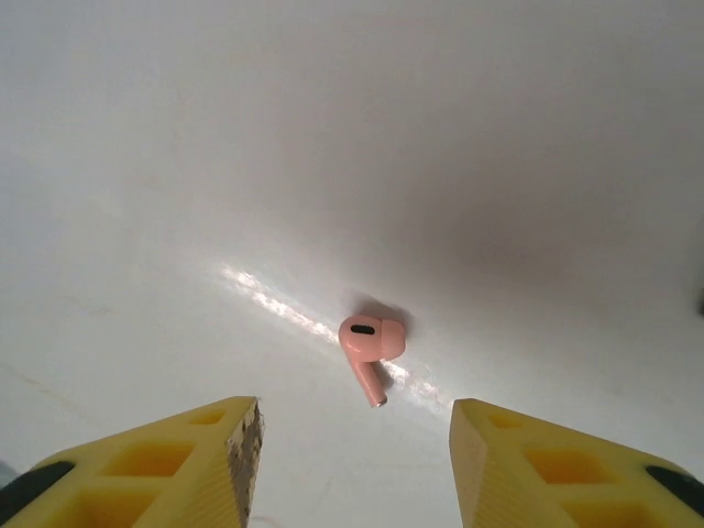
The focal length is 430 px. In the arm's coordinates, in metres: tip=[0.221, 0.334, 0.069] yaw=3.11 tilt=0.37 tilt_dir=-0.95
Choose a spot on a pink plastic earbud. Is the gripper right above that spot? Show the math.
Pink plastic earbud: pixel (370, 340)
Spot straight below the gripper: (390, 342)
Gap right in the picture ~ -0.006 m
Gap up in the picture ~ 0.001 m
Picture right, in the arm's axes = (cos(yaw), sin(yaw)) = (cos(3.11), sin(3.11)) = (-1.000, 0.032)
Picture up, in the arm's axes = (-sin(yaw), cos(yaw)) = (-0.032, -1.000)
Move = gap right * picture right + gap up * picture up = -0.006 * (-1.000, 0.032) + 0.001 * (-0.032, -1.000) = (0.006, -0.001) m
Target = tip + move = (0.221, 0.334) + (0.006, -0.001) = (0.227, 0.333) m
Distance to move = sqrt(0.006**2 + (-0.001)**2) = 0.006 m
Lined up (within 0.02 m)? 0.006 < 0.02, so yes
